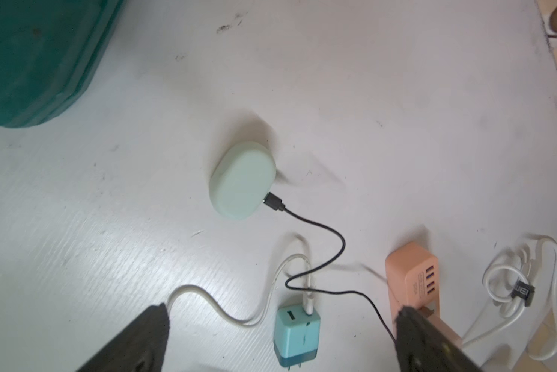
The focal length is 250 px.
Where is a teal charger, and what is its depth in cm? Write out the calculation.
Pixel: (296, 338)
Edges: (274, 334), (318, 338)
Size in the image = sqrt((318 - 274)**2 + (338 - 334)**2) = 44 px
Physical size ~ 4.4 cm
Depth = focal length * physical size / size in the image = 250 * 4.4 / 44 = 25.0 cm
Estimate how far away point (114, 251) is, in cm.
18.5
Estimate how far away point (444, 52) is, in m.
0.258
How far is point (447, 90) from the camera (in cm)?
27.2
